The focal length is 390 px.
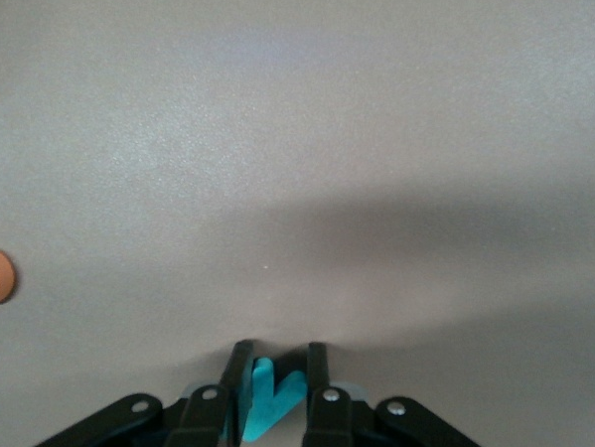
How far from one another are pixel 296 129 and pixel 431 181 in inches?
2.18

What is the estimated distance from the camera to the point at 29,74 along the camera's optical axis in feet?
0.511

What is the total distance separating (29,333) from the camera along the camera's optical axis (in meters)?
0.167

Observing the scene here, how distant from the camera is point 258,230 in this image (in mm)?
154

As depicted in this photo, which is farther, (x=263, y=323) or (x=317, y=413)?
(x=263, y=323)

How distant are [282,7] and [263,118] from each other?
4.2 cm

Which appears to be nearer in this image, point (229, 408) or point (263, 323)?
point (229, 408)

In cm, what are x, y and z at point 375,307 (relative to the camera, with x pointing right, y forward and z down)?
(3.1, 15.2, 3.3)

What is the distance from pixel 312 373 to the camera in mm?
132

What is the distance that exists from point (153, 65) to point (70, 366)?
5.18 inches

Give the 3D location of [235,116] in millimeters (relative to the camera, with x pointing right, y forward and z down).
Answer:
(-24, 150, -41)

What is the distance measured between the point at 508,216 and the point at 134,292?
152mm

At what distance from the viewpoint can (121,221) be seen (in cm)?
15.8

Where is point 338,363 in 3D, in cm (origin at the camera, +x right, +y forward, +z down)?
(1.7, 15.6, 5.7)

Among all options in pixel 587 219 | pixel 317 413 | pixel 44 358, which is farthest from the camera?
pixel 44 358

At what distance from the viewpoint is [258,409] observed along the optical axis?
0.496ft

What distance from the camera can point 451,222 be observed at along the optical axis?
0.146 m

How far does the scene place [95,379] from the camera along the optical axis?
0.167 m

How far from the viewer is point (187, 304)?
159mm

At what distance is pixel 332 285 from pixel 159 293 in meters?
0.071

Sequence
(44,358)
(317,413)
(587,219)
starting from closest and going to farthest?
(317,413) < (587,219) < (44,358)

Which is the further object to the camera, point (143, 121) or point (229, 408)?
point (143, 121)

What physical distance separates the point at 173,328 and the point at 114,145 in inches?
3.08
